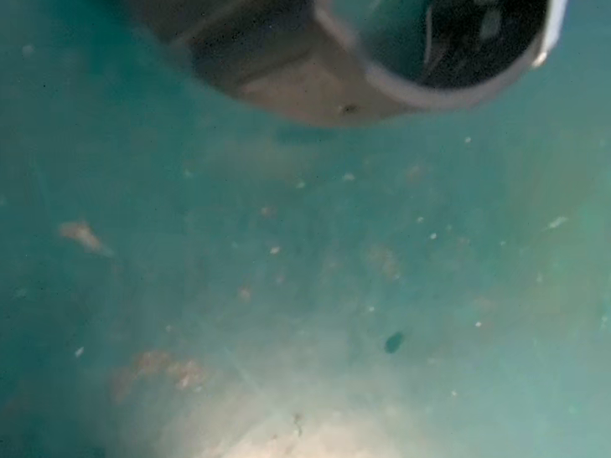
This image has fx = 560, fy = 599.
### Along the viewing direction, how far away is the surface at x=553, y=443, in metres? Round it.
0.12

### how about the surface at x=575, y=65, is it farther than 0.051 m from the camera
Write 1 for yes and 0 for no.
1

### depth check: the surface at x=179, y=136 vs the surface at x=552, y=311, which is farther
surface at x=552, y=311

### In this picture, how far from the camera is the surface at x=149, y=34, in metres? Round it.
0.09

